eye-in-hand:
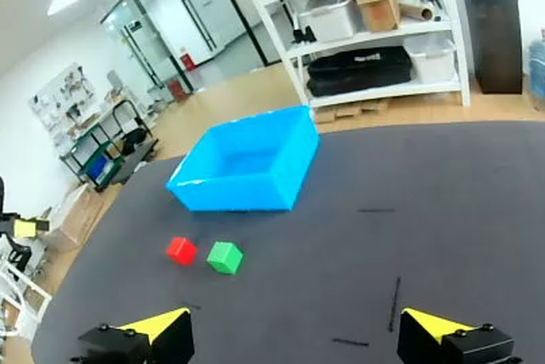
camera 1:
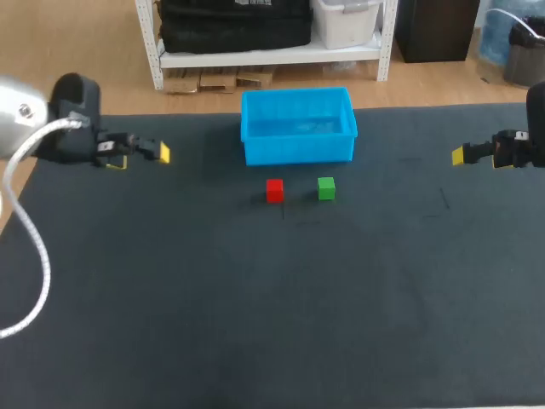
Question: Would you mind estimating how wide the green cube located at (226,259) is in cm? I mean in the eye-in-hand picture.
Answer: About 4.5 centimetres.

